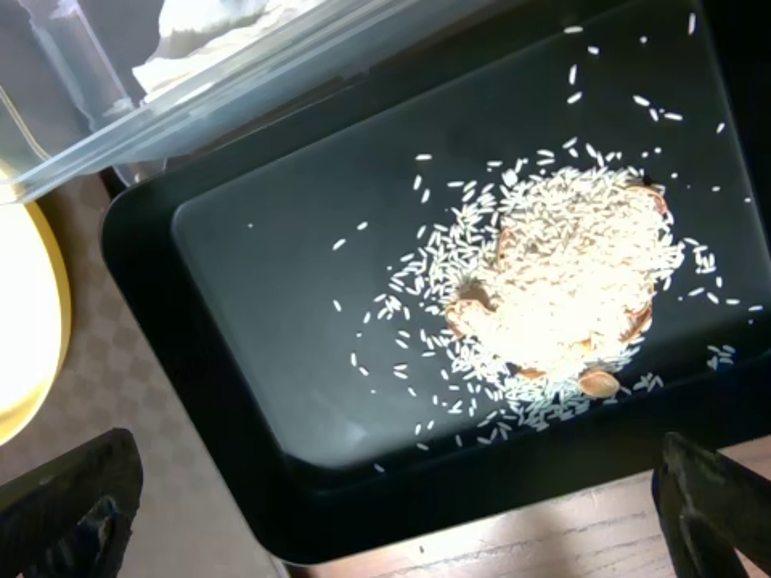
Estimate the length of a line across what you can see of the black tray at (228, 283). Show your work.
True span ≈ 19.9 cm
Opposite edges: (430, 46), (560, 494)
Span in the image = √((560 − 430)² + (494 − 46)²) = 466 px
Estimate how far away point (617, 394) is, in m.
0.247
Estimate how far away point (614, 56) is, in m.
0.213
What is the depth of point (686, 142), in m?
0.218
